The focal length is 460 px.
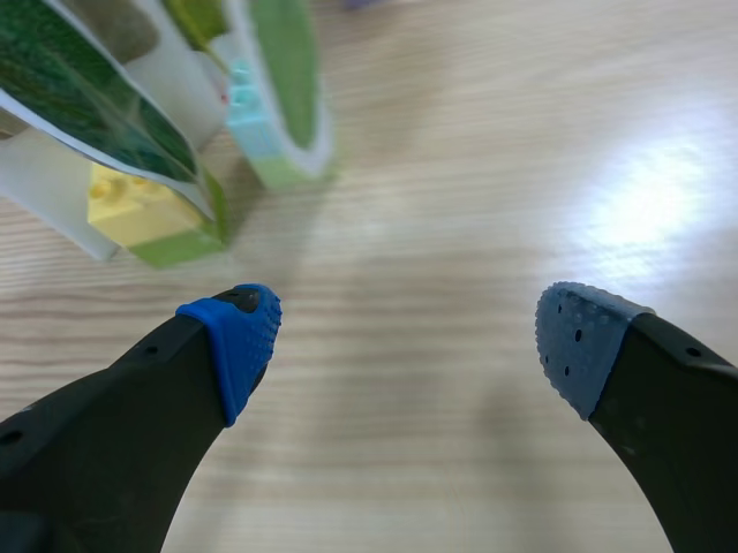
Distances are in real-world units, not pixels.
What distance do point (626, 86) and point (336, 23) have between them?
142mm

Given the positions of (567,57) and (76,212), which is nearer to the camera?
(76,212)

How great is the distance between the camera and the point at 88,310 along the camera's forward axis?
0.611 feet

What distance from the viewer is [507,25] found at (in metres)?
0.206

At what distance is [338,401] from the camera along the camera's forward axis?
0.154m

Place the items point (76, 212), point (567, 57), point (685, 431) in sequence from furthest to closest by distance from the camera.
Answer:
point (567, 57) → point (76, 212) → point (685, 431)

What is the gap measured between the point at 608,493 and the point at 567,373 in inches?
1.74

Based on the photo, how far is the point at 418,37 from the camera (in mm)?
214

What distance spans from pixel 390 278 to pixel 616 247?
0.079m

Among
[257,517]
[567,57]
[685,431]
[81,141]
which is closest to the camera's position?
[685,431]

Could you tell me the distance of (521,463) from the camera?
135 mm

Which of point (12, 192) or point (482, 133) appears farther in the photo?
point (482, 133)

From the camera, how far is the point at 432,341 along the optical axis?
15.5cm

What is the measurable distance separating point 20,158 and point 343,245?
0.109 m

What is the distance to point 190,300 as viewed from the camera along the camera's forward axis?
182mm

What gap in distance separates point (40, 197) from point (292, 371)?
0.104m

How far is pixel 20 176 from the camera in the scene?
14.3cm

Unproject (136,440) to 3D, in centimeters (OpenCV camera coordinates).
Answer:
(-4.0, 2.6, 7.6)

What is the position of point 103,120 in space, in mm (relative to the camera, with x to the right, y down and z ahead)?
(-77, -47, 128)

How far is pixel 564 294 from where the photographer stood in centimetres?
11.2

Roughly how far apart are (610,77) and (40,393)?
0.856 ft

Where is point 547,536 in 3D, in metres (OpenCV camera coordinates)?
(0.049, 0.071, 0.126)
